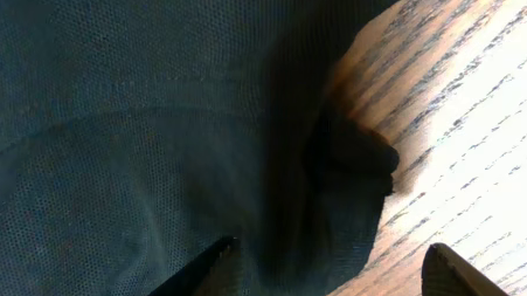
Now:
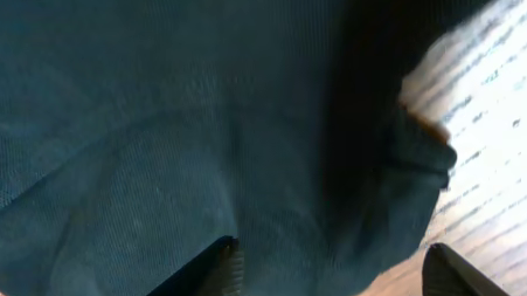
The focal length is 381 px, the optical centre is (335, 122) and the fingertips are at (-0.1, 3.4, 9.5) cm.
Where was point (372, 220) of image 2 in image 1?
[311, 235]
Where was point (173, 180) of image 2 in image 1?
[86, 199]
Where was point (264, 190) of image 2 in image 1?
[195, 208]
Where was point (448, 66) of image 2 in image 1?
[384, 64]
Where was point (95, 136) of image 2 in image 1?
out of view
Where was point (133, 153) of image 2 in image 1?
[38, 169]
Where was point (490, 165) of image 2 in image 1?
[434, 170]
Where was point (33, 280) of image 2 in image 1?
out of view
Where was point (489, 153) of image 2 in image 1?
[432, 158]
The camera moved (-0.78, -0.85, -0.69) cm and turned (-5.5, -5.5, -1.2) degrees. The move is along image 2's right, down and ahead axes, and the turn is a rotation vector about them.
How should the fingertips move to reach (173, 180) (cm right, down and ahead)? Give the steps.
In image 1: (86, 199)
Lens distortion: small, but there's too little parallax to triangulate reliably
Estimated depth ≈ 12.8 cm
Right of the camera = (x − centre x) × depth ÷ focal length = (173 − 335) × 12.8 ÷ 381 = -5.4 cm
Down from the camera = (y − centre y) × depth ÷ focal length = (180 − 122) × 12.8 ÷ 381 = 1.9 cm
From the fingertips = (right, down, depth) − fingertips = (-5.4, 1.9, 12.8) − (-0.1, 3.4, 9.5) = (-5.3, -1.5, 3.3) cm
Between the fingers? no
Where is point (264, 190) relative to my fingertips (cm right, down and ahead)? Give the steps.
In image 1: (195, 208)
Lens distortion: small
Without the rotation = (195, 208) rotated by (5.5, 5.5, 1.2) degrees = (236, 166)
Parallax in x = 236 − 264 = -28 px
Pixels from centre = 236 − 335 = -99 px
Depth = (focal length × move right − pixels from centre × move ahead) ÷ parallax = (381 × (-0.78) − (-99) × (-0.69)) ÷ (-28) = (-297.18 − 68.31) ÷ (-28) = -365.49 ÷ (-28) = 13.1 cm
Right of the camera = (x − centre x) × depth ÷ focal length = (264 − 335) × 13.1 ÷ 381 = -2.4 cm
Down from the camera = (y − centre y) × depth ÷ focal length = (190 − 122) × 13.1 ÷ 381 = 2.3 cm
From the fingertips = (right, down, depth) − fingertips = (-2.4, 2.3, 13.1) − (-0.1, 3.4, 9.5) = (-2.3, -1.1, 3.6) cm
Between the fingers? no
